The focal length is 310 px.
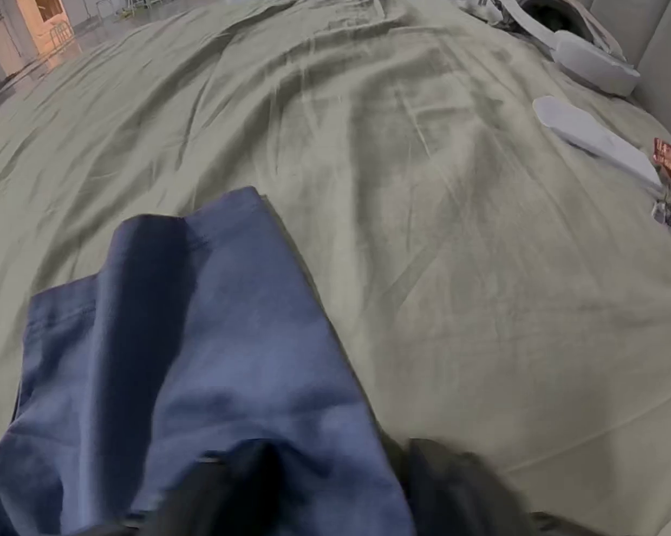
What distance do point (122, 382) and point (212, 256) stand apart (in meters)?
0.070

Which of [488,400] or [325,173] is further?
[325,173]

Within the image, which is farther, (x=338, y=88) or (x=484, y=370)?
(x=338, y=88)

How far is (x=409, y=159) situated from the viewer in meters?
0.161

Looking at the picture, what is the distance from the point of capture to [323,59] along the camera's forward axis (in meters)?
0.228

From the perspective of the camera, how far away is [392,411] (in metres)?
0.098

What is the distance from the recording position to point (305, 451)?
9.7 centimetres

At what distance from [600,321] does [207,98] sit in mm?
285

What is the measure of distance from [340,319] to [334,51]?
0.250 metres

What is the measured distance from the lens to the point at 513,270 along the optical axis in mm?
128

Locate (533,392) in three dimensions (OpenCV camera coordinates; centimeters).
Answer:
(8.1, 4.7, 10.0)

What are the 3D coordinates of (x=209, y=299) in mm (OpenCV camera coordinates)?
(-54, 12, 124)

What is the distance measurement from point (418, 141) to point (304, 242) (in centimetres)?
9.6

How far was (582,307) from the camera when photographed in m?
0.119

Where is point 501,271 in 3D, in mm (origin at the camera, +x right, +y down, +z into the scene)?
(75, -1, 128)

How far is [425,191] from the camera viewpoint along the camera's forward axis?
5.87 inches

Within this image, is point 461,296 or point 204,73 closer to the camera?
point 461,296

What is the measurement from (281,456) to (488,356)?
8.9 cm

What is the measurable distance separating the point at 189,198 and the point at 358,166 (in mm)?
88

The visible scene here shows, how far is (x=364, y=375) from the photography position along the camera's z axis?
0.104 meters

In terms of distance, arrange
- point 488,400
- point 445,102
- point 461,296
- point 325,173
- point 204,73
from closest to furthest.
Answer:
point 488,400 < point 461,296 < point 325,173 < point 445,102 < point 204,73

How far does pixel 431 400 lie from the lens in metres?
0.100

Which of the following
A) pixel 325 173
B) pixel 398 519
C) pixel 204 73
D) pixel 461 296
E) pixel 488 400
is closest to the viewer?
pixel 398 519
